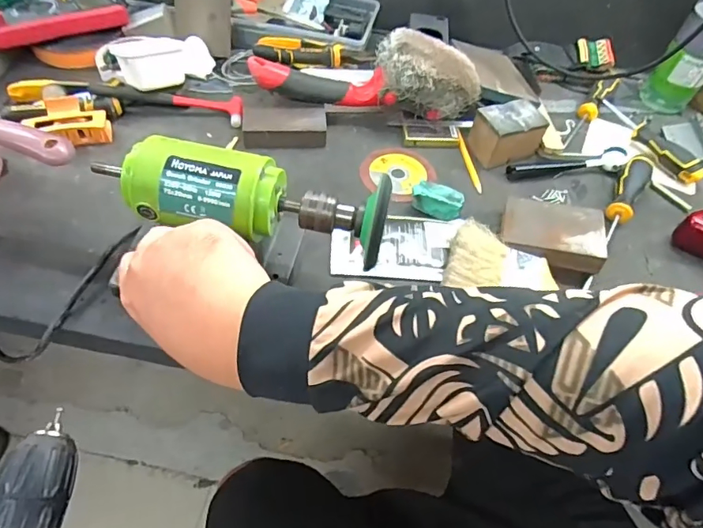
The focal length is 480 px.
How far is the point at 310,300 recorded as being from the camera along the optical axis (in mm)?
254

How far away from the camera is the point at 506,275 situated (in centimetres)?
45.9

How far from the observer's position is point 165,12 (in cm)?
65.4

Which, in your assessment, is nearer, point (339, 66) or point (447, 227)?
point (447, 227)

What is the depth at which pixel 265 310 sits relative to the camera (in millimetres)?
255

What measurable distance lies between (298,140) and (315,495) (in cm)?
46.4

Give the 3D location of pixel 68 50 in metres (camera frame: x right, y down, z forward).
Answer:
(-0.390, -0.293, 0.655)

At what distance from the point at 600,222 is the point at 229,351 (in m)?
0.408

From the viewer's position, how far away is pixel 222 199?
0.368 metres

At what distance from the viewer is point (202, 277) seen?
28.4 cm

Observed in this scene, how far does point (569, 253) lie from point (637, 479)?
30.7cm

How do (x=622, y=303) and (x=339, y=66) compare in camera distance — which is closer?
(x=622, y=303)

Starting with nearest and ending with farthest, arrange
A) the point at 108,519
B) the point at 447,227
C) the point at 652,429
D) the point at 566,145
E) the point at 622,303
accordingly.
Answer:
1. the point at 652,429
2. the point at 622,303
3. the point at 447,227
4. the point at 566,145
5. the point at 108,519

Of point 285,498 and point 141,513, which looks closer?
point 285,498

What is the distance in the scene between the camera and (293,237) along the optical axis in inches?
18.36

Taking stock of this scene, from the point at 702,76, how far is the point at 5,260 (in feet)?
2.830

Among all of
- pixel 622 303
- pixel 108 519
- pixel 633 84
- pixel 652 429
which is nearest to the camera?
pixel 652 429

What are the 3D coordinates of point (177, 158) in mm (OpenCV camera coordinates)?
(-136, -82, 372)

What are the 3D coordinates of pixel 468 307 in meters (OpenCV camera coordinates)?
(0.058, 0.021, 0.235)

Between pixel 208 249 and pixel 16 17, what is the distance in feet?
1.781

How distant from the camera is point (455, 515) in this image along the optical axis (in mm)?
578

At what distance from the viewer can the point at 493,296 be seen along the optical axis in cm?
23.7

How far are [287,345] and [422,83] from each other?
0.407m
